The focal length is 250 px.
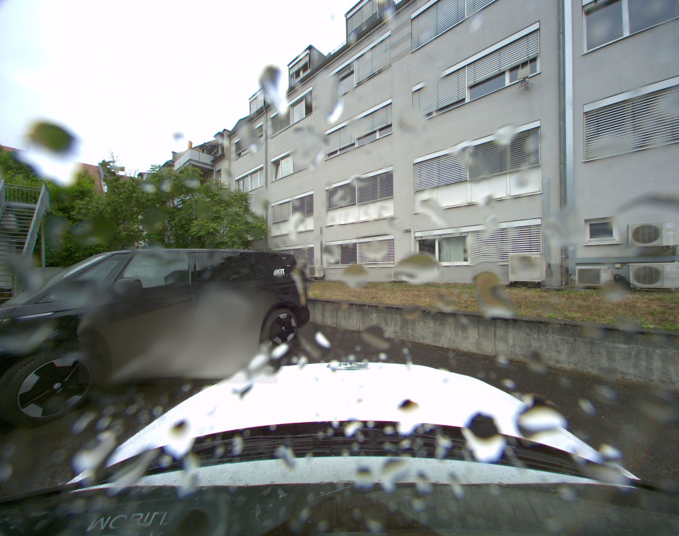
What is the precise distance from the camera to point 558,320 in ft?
12.0

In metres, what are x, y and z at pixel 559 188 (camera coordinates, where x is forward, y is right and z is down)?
(7.69, 6.53, -2.32)

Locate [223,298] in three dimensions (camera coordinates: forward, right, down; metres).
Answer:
(4.10, -1.95, 0.51)

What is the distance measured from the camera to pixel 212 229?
1296 centimetres

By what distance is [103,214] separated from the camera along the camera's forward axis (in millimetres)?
11685

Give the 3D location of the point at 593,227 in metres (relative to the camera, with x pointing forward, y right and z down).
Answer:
(7.40, 7.24, -1.13)

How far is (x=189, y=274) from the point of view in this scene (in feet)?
12.4

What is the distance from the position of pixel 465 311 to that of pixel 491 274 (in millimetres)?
5350

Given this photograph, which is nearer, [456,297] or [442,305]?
[442,305]

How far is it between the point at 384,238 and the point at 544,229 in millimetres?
5790

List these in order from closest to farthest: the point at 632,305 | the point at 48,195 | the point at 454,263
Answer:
the point at 632,305, the point at 454,263, the point at 48,195

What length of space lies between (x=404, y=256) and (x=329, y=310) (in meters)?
5.70

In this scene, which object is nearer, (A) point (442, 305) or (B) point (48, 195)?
(A) point (442, 305)

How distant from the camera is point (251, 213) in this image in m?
15.9

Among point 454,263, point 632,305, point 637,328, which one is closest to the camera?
point 637,328

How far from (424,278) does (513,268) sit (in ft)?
10.4

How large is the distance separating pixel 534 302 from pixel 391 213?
7.62m

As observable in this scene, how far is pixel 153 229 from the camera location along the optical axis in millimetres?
14614

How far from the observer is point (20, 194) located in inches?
525

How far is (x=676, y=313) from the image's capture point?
11.9 feet

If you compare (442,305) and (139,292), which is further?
(442,305)

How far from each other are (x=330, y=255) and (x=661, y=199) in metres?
12.8

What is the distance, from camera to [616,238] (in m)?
7.04
